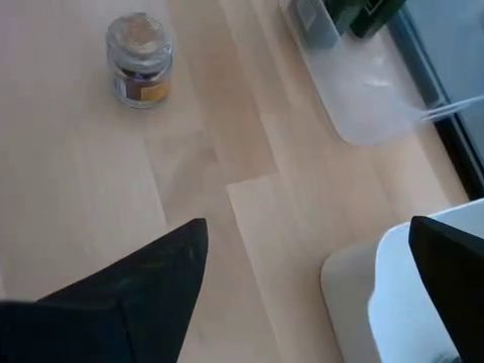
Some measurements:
Operator: From the wrist camera's point of view, how high or low is the small jar at (x=139, y=46) relative to the gripper's aim in centimeters? Return JSON. Use signs: + is up.
Robot: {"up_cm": 6.3}
Operator: Please estimate how far the small jar at (x=139, y=46) lies ahead of the gripper tips along its pointing axis. In centimeters, please. Return JSON.
Robot: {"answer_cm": 11.5}
Operator: Which way to the small jar at (x=139, y=46) from the tool tip, left or right? Return JSON.
Robot: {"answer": "left"}
